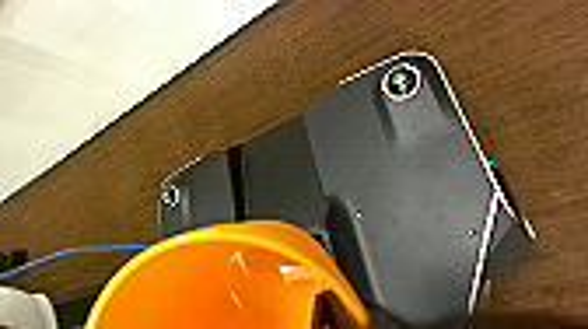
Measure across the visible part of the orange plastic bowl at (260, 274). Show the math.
True span ~ 8.3 cm
Opposite edges: (117, 274), (341, 274)
Apparent span = 341 - 117 = 224 px
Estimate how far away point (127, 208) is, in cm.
104.5
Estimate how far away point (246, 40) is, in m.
0.89
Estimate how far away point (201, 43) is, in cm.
99.5
